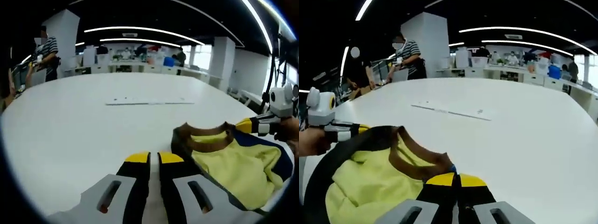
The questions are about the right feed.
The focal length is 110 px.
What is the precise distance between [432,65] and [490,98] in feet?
9.186

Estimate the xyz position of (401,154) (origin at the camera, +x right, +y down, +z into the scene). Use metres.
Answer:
(-0.076, 0.067, 0.162)

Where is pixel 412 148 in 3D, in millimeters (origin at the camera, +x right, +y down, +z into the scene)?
(-59, 58, 171)

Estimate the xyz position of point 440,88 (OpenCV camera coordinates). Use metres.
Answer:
(-0.043, -0.127, 0.592)

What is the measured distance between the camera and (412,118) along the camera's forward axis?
30.7 cm

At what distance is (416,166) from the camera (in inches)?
5.48

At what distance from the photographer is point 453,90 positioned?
523 mm

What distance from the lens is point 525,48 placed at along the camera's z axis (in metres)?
3.527

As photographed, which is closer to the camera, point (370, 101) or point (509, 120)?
point (509, 120)

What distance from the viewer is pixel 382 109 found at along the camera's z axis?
0.416 metres

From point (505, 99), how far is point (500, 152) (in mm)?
260

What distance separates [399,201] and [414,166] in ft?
0.185

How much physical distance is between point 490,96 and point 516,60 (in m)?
4.724

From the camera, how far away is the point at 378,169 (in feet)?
0.437

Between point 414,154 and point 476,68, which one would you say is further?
point 476,68

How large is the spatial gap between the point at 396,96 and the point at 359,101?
0.529 m

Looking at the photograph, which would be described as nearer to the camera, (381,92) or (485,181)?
(485,181)

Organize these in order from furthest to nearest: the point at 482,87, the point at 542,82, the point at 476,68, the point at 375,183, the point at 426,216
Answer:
the point at 476,68 > the point at 542,82 > the point at 482,87 > the point at 375,183 > the point at 426,216

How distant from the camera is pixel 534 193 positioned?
80 millimetres

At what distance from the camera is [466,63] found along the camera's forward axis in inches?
87.01

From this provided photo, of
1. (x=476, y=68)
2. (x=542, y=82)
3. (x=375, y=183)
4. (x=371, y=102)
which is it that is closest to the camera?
(x=375, y=183)

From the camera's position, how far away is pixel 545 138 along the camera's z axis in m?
0.159

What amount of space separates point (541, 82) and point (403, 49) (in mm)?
2263
